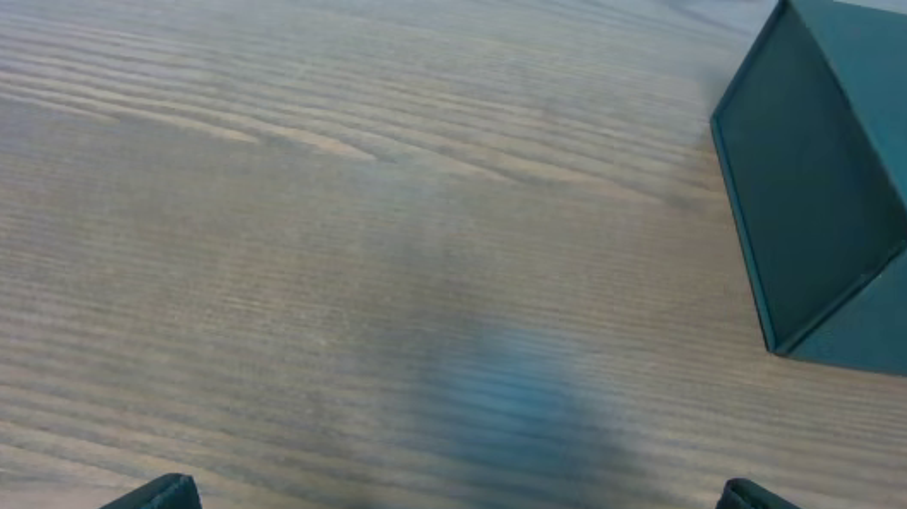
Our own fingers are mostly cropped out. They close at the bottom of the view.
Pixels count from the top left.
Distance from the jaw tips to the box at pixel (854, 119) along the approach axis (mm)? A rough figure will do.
165mm
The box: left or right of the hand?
right
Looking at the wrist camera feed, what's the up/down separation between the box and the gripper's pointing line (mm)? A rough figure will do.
43mm up
